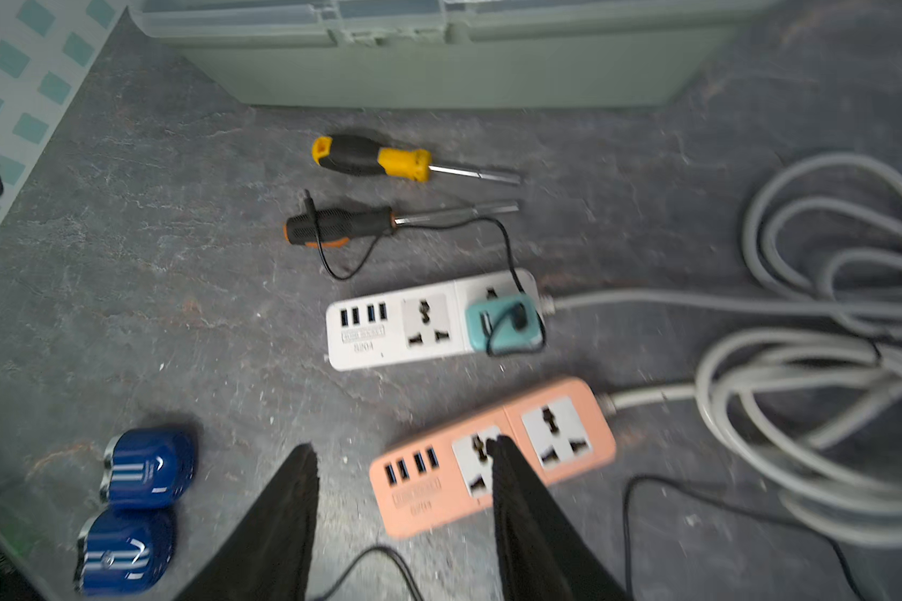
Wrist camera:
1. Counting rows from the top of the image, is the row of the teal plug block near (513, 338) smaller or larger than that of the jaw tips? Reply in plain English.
The row number is smaller for the teal plug block near (513, 338).
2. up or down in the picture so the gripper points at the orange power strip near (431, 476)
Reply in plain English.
Per the wrist feed, pointing the jaws at the orange power strip near (431, 476) needs a move down.
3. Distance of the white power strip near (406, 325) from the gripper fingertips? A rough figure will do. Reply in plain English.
The distance from the fingertips to the white power strip near (406, 325) is 17 centimetres.
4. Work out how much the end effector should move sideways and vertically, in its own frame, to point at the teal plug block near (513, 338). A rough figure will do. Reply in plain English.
The sideways and vertical offset from the gripper's axis to the teal plug block near (513, 338) is 6 centimetres right and 4 centimetres down.
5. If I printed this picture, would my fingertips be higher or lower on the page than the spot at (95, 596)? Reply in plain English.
The fingertips are higher in the picture.
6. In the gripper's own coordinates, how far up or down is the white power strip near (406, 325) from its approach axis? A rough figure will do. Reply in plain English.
The gripper's vertical error to the white power strip near (406, 325), expressed in its own frame, is 7 centimetres down.
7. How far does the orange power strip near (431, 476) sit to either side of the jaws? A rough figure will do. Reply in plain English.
The side offset from the fingertips to the orange power strip near (431, 476) works out to 2 centimetres right.
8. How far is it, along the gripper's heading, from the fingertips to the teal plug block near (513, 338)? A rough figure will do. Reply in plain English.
The axial distance from the jaws to the teal plug block near (513, 338) is 11 centimetres.
